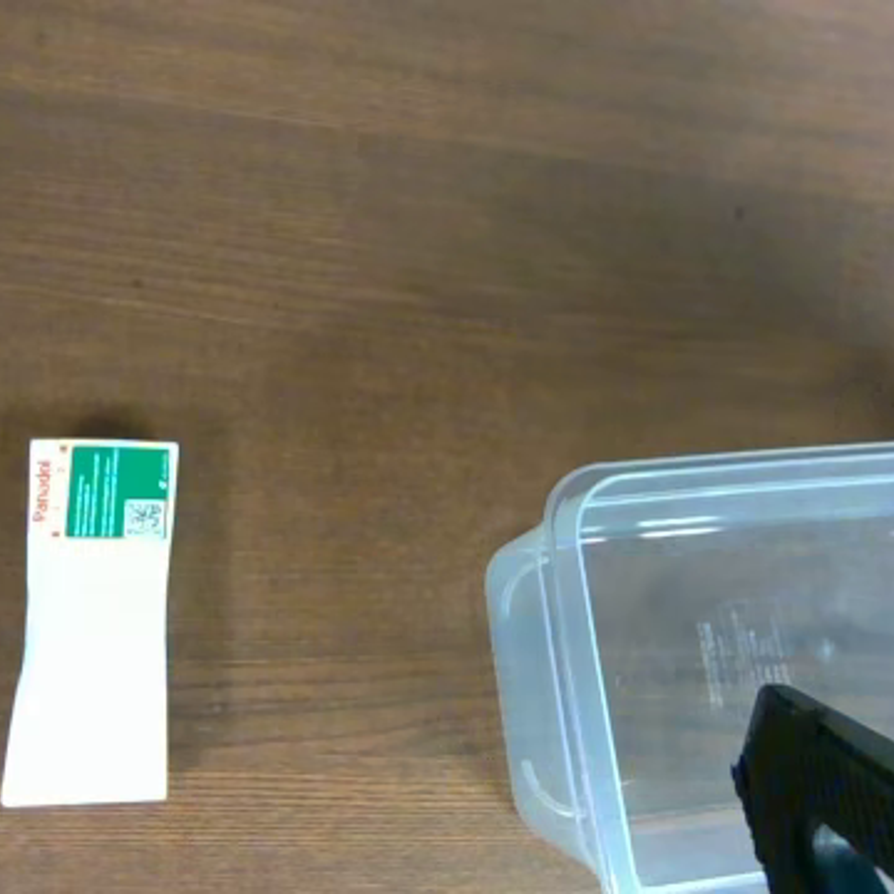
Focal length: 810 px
How far is the green label at pixel (117, 473) from the end of the gripper fingers, in cm? Reply in plain English.
20.7 centimeters in a straight line.
Do you know how far the fingertips are from the container at pixel (867, 574), in cm? Reply in plain English.
That's about 35.1 centimeters.
